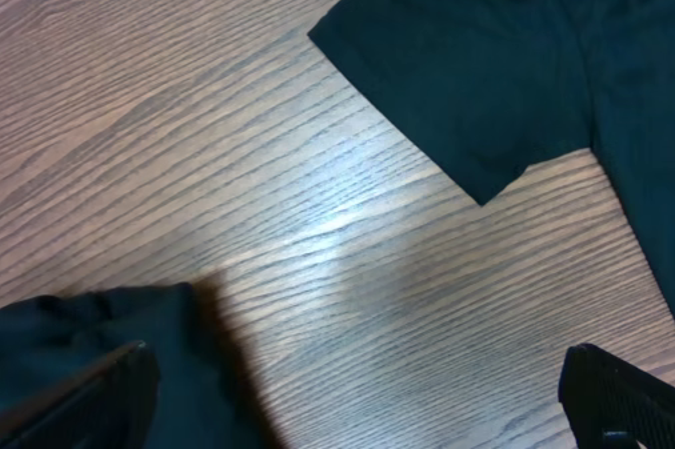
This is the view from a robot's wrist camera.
In the gripper frame, the sleeve's up/down displacement from the approach line is 5.3 cm up.
The lateral shift required before the jaws line up with the sleeve is 5.6 cm to the right.
Measured from the fingertips, the cloth at (x=6, y=356) is 28.8 cm away.
The black garment at (x=524, y=64) lies to the gripper's right.
To face the black garment at (x=524, y=64) head-on, the arm should shift in its camera frame up.
